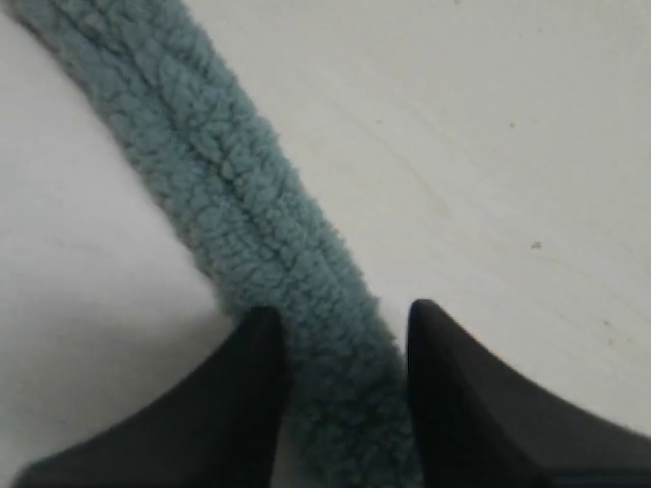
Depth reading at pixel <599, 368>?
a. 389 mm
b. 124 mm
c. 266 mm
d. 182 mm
d
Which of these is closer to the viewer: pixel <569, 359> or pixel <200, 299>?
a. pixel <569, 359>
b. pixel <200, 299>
b
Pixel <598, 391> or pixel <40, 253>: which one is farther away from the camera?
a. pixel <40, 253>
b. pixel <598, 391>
b
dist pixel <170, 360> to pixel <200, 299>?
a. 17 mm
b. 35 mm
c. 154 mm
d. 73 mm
a
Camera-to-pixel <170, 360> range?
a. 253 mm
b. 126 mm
b
